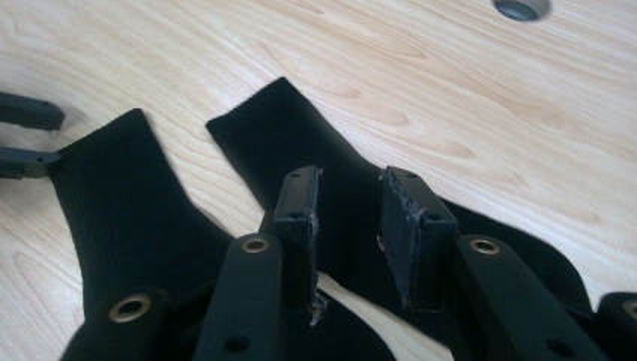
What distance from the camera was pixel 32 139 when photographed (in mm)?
240

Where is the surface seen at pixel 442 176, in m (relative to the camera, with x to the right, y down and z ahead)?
(0.084, -0.002, 0.220)

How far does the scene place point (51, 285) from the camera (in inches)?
7.77

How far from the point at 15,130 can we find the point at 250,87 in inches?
6.99

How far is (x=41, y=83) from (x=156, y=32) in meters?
0.099

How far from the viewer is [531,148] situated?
8.95 inches

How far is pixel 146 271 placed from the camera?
195mm

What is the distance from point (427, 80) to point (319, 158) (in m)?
0.109

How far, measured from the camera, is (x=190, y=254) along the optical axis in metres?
0.199

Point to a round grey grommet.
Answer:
[519,6]

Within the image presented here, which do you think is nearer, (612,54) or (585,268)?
(585,268)

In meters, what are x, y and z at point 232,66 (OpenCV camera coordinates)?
(-0.069, -0.091, 0.263)

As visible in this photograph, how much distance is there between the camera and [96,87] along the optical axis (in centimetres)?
25.8

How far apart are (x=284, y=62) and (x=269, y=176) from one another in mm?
103

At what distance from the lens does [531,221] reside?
20.6 centimetres

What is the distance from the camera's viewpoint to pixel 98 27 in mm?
285

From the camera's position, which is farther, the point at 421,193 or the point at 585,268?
the point at 585,268

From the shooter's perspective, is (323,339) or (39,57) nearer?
(323,339)
